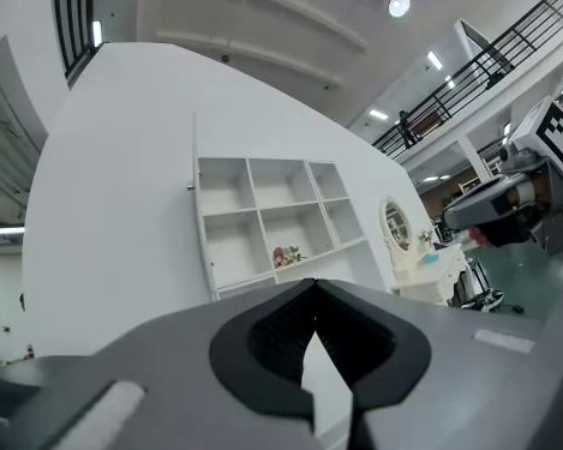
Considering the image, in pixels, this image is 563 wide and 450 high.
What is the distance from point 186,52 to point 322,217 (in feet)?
6.743

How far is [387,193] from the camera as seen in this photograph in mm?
1853

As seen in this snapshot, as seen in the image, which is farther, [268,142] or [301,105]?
[301,105]

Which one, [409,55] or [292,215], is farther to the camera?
[409,55]

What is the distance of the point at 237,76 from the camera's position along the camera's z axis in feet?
4.677

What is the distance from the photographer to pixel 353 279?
50.24 inches

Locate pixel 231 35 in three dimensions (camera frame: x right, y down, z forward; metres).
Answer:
(-1.190, -3.670, 2.445)

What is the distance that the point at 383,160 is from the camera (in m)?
2.102

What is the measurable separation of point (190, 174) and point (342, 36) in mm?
4633

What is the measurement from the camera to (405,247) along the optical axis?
167.3cm

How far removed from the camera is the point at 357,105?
4.438 m

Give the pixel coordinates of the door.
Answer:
(198, 215)

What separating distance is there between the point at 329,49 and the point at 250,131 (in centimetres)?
394.6

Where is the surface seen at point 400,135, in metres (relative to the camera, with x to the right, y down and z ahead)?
(3.210, -2.415, 3.874)

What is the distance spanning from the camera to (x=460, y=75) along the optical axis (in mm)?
2269

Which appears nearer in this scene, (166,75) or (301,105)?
(166,75)

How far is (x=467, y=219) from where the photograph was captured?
133 millimetres

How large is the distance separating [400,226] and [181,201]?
2.048 metres
